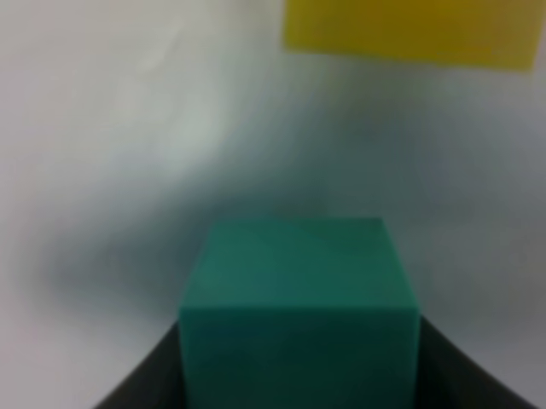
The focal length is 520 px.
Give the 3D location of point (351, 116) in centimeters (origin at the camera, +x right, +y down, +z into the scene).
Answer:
(2.0, -2.3, 13.2)

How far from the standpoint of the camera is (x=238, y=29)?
0.127 metres

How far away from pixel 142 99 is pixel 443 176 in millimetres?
80

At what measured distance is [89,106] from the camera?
0.132 metres

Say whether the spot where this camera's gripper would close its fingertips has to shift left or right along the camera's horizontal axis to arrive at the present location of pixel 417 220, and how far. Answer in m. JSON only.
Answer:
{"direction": "right", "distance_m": 0.036}

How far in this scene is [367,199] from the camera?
0.138 m

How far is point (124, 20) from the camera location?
0.127 m

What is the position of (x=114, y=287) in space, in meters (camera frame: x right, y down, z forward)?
(-0.045, 0.023, 0.145)

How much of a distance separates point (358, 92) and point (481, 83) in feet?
0.099

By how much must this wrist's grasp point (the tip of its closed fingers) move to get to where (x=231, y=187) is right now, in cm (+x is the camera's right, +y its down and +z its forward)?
(-1.4, -3.5, 1.8)

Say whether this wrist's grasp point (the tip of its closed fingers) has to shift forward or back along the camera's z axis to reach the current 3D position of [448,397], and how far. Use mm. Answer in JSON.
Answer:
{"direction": "back", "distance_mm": 22}

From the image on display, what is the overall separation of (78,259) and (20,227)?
0.056 ft

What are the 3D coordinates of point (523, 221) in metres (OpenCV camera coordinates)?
(0.066, 0.004, 0.139)

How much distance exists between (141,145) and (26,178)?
3.1 cm

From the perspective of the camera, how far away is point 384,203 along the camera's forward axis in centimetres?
13.8

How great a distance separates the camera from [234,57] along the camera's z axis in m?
0.129

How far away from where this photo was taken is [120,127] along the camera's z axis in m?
0.134

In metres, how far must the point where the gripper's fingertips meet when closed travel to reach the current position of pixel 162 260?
0.043

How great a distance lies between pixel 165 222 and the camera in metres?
0.141

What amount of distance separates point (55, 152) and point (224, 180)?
0.044 metres

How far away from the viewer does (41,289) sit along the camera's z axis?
14.5cm
